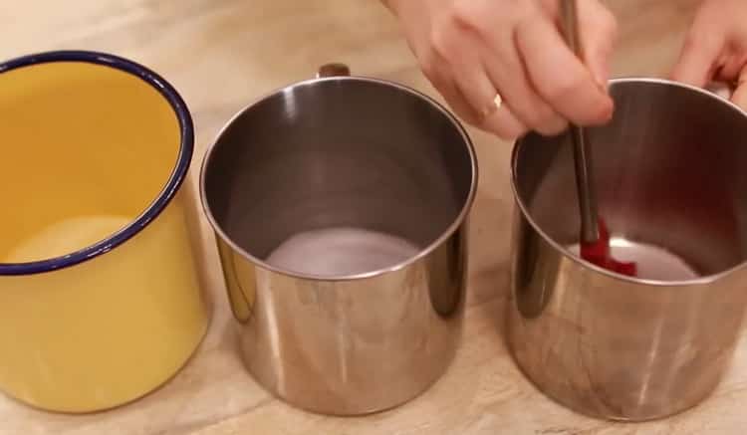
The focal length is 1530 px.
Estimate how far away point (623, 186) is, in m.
0.606
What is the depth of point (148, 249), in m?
0.527
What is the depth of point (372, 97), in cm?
58.0
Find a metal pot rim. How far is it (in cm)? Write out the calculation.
Location: (351, 276)
Edges: (199, 190), (476, 168)
Size in the image = √((476 − 199)² + (190 − 168)²) = 278 px
True size ≈ 9.5 cm
Depth = focal length × true size ÷ size in the image = 1530 × 9.5 ÷ 278 = 52.3 cm
